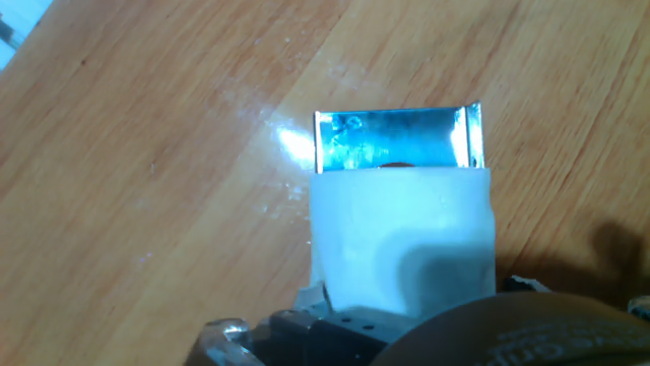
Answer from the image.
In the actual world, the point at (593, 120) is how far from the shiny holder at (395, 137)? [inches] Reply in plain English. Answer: It comes to 4.9 inches.
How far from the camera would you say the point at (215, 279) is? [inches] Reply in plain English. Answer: About 11.6 inches from the camera.
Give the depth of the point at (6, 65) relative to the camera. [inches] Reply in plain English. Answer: Looks like 12.1 inches.
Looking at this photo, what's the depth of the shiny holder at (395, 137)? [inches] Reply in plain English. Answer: Around 11.4 inches.
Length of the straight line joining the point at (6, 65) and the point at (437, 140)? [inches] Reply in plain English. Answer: 11.4 inches or so.
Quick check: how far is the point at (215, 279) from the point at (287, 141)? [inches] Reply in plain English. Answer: Straight line: 3.9 inches.
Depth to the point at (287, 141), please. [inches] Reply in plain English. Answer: Close to 11.7 inches.
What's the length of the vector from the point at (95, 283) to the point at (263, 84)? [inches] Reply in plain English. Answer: Around 6.6 inches.
